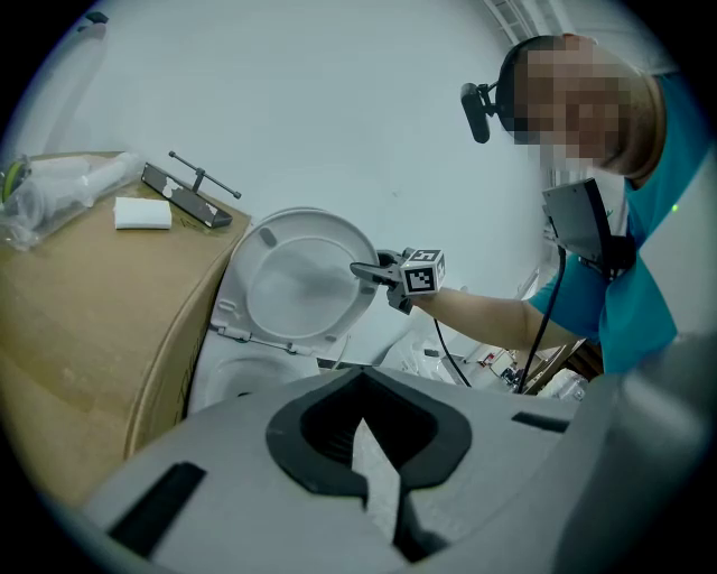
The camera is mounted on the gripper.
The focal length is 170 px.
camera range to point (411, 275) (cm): 30.6
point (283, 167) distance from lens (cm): 46.6
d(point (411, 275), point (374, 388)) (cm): 24.7
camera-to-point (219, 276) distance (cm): 28.4
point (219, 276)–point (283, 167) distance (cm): 41.6
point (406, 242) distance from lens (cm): 79.6
